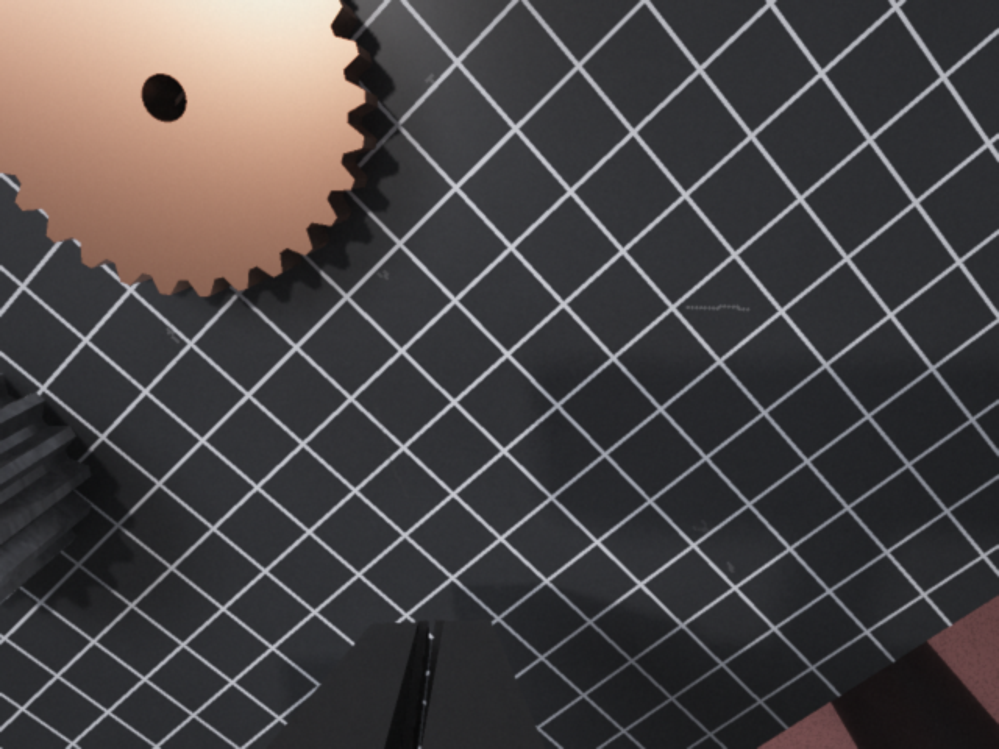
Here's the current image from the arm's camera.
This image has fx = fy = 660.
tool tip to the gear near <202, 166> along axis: 1.7 centimetres.
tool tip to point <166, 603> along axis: 2.6 centimetres.
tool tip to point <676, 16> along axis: 2.4 centimetres.
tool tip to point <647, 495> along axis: 2.4 centimetres.
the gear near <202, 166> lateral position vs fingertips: Left 3.1 centimetres.
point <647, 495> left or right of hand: Right.
